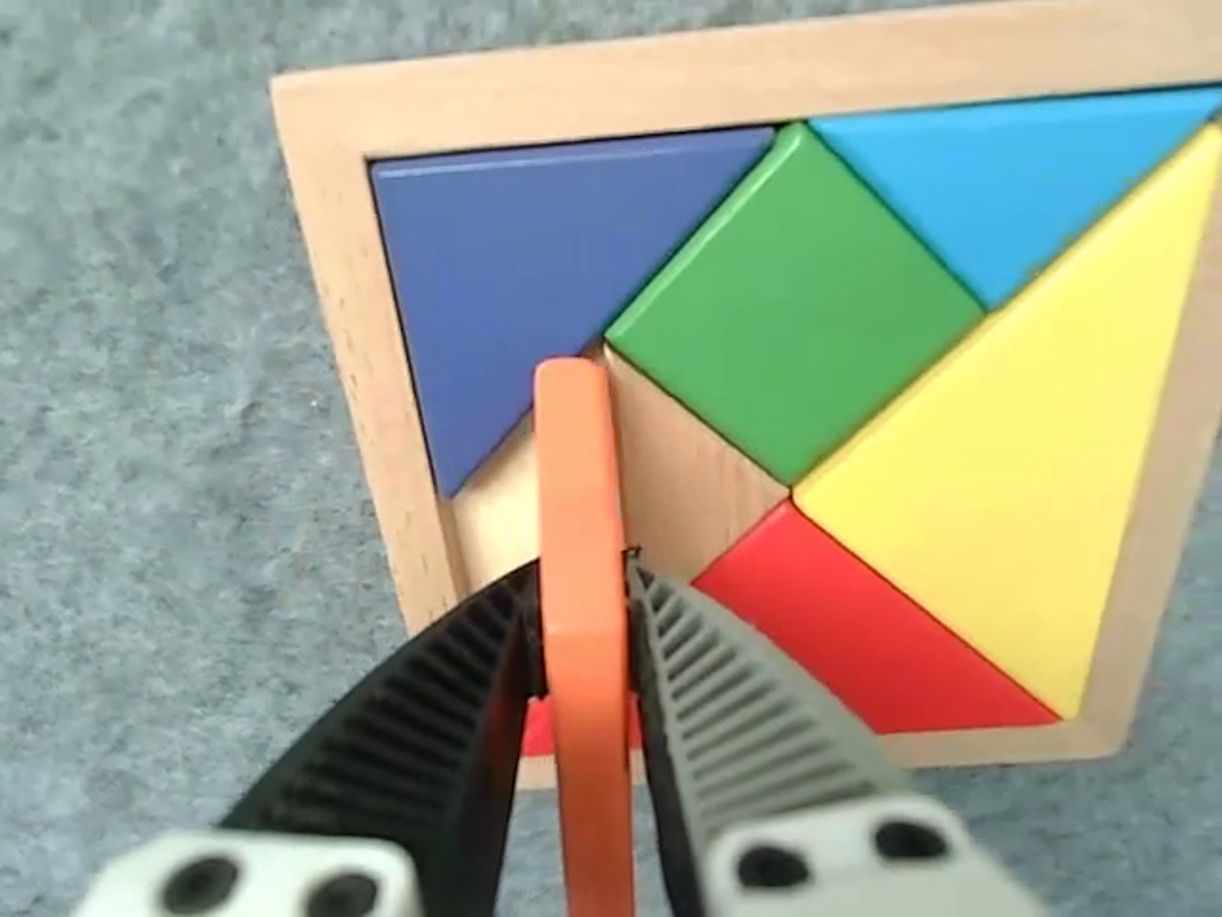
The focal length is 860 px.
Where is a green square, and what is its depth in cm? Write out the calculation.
Location: (793, 304)
Edges: (695, 412), (892, 214)
Size in the image = √((892 − 695)² + (412 − 214)²) = 279 px
Real size ≈ 3.5 cm
Depth = focal length × real size ÷ size in the image = 860 × 3.5 ÷ 279 = 10.8 cm
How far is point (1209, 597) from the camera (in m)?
0.14
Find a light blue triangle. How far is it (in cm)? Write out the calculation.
Location: (991, 172)
Edges: (1015, 101), (1030, 278)
Size in the image = √((1030 − 1015)² + (278 − 101)²) = 178 px
Real size ≈ 2.1 cm
Depth = focal length × real size ÷ size in the image = 860 × 2.1 ÷ 178 = 10.1 cm
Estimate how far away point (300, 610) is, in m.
0.15
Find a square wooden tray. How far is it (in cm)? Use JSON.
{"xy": [338, 327], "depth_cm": 11.4}
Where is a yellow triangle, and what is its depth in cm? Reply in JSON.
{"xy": [1014, 457], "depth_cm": 12.0}
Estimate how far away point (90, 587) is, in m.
0.15
